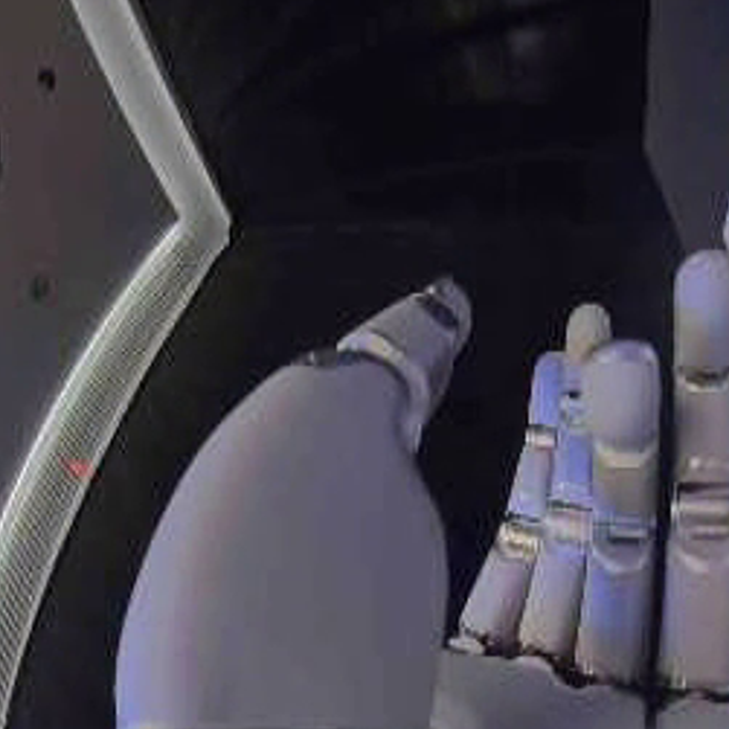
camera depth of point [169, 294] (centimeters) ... 125
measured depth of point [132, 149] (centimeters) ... 128
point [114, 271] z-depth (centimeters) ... 119
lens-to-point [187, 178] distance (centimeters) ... 137
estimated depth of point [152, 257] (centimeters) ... 126
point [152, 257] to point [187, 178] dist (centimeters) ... 28
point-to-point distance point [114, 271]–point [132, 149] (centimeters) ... 39
